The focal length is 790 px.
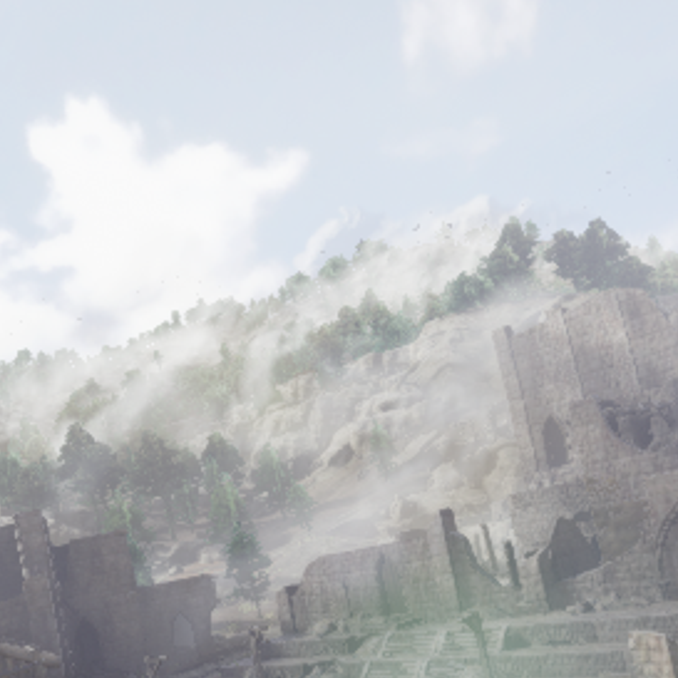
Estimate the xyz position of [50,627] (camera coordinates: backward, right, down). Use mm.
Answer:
(-41011, -15866, 15976)

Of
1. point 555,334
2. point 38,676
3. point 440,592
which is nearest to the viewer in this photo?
point 38,676

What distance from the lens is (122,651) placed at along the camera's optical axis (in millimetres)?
54125

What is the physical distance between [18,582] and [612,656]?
123ft

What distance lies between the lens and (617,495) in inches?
1918

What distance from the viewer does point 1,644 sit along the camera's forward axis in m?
30.8

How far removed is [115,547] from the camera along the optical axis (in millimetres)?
56199

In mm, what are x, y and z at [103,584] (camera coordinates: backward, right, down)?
(-55174, -17278, 18199)

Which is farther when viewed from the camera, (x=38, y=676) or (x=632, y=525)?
(x=632, y=525)

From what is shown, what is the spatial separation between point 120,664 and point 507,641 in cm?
3053

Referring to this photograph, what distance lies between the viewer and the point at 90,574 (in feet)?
181

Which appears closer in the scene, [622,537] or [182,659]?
[622,537]

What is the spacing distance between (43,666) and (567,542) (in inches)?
1123

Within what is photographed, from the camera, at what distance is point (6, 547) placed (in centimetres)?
5045

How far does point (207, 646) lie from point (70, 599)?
10.7 metres

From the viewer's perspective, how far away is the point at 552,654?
111 ft

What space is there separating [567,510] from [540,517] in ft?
7.53

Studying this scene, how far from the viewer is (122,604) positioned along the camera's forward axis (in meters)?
55.1

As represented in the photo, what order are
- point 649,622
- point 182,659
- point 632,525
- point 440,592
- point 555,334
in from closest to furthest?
point 649,622 < point 440,592 < point 632,525 < point 182,659 < point 555,334

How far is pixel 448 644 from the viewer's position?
129 ft

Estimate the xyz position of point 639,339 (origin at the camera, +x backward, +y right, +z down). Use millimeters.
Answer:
(-58490, 21388, 617)

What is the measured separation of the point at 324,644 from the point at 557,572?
14.6 meters

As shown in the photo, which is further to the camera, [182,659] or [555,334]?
[555,334]
